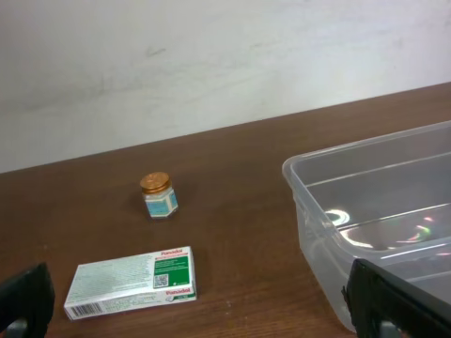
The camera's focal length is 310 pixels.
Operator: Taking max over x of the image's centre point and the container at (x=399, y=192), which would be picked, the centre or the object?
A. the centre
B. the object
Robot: B.
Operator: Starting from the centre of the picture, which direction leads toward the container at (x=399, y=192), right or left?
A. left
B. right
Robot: B.
